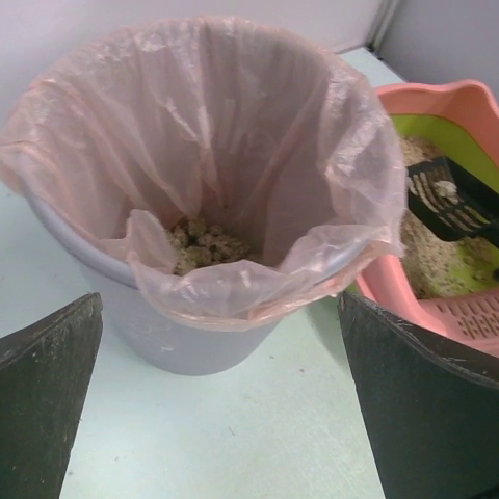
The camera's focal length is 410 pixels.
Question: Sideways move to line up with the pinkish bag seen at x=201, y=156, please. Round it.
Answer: About 2 cm to the left.

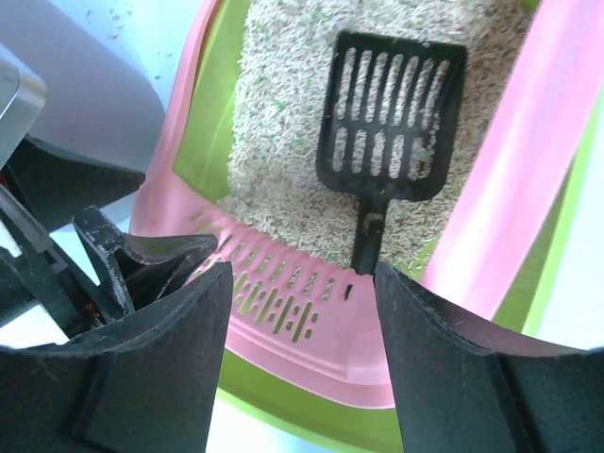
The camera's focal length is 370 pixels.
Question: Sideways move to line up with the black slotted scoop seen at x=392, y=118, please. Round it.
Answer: About 7 cm to the right.

